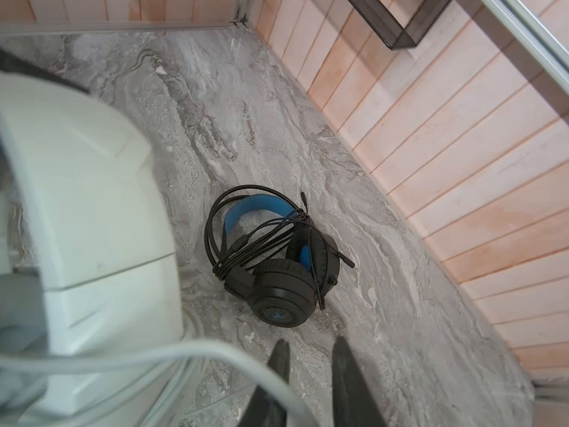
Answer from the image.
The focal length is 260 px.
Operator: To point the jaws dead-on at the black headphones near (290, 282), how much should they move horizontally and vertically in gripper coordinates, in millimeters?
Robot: 21 to the left / 144 down
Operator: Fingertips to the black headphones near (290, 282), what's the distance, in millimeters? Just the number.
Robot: 240
